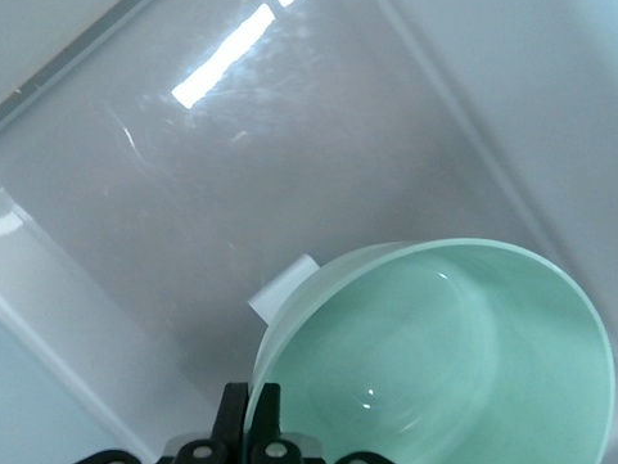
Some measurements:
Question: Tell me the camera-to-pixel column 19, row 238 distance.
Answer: 8.2 inches

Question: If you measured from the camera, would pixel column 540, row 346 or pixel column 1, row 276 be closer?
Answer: pixel column 540, row 346

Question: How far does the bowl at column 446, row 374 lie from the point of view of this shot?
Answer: 8.0 inches

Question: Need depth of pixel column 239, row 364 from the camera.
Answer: 9.1 inches

